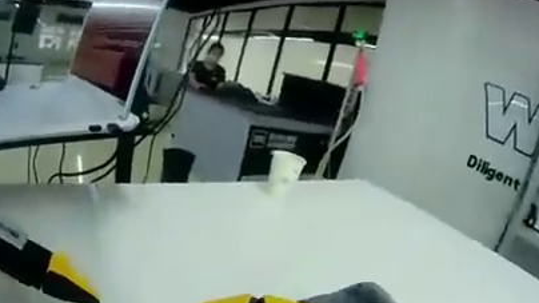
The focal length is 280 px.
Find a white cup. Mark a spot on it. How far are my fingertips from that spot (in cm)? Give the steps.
Where the fingertips would meet: at (270, 281), depth ≈ 12.8 cm
White cup: at (287, 164), depth ≈ 56.7 cm
Ahead = object depth - fingertip depth = 56.7 - 12.8 = 43.9 cm
Right of the fingertips ≈ 7.0 cm
Down from the fingertips ≈ -5.9 cm
Distance = sqrt(ahead^2 + right^2 + down^2) = sqrt(43.9^2 + 7.0^2 + (-5.9)^2) = 44.8 cm
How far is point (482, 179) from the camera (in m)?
1.713
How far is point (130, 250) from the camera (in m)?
0.308
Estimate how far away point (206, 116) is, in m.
2.431
